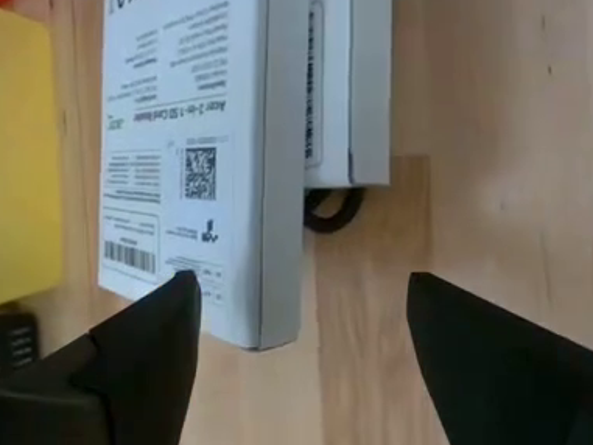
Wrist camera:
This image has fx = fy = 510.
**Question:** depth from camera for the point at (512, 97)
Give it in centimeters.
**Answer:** I'd say 14.5 centimeters.

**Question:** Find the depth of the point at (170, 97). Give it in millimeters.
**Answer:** 133 millimeters or so.

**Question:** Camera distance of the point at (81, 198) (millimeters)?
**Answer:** Close to 290 millimeters.

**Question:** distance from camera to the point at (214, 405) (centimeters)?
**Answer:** The depth is 23.3 centimeters.

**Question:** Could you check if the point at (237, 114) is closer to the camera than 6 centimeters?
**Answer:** no

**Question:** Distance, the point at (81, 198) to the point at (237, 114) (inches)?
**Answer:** Roughly 8.3 inches.

